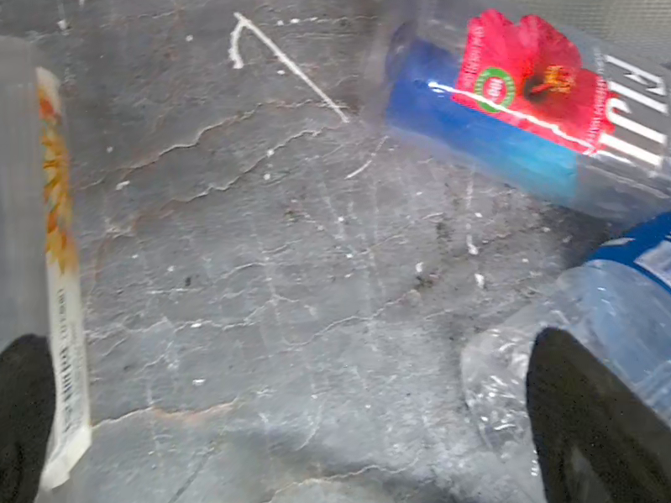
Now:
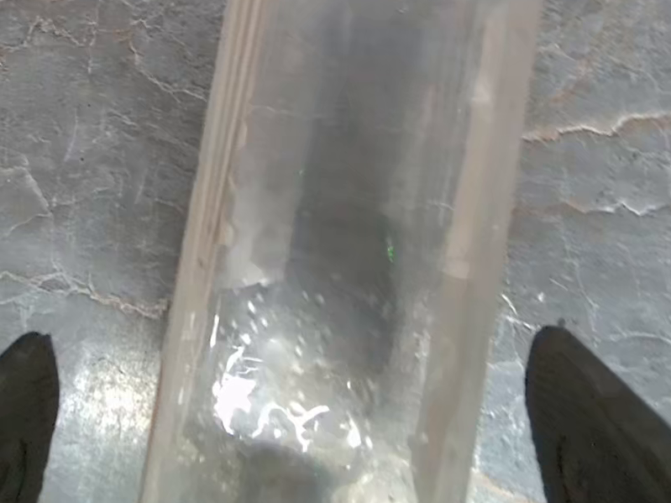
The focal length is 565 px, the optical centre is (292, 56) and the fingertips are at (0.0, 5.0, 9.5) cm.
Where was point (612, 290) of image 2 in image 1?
[218, 245]
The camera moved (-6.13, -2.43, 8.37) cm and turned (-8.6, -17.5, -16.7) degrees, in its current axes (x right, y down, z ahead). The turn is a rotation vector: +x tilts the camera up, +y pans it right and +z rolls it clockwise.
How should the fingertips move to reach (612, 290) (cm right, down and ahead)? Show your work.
In image 1: (218, 245)
Lens distortion: small
Without the rotation = (218, 245) rotated by (8.6, 17.5, 16.7) degrees = (352, 151)
Shift in x = 352 - 612 = -260 px
Pixels from centre = 352 - 292 = 60 px
Depth = (focal length × move right - pixels from centre × move ahead) / shift = (565 × (-6.13) - 60 × 8.37) / (-260) = (-3463.45 - 502.2) / (-260) = -3965.65 / (-260) = 15.3 cm
Right of the camera ≈ 8.7 cm
Down from the camera ≈ 5.9 cm
Offset = (right, down, depth) - fingertips = (8.7, 5.9, 15.3) - (0.0, 5.0, 9.5) = (8.7, 0.9, 5.8) cm
Is that point where the fingertips would close? no
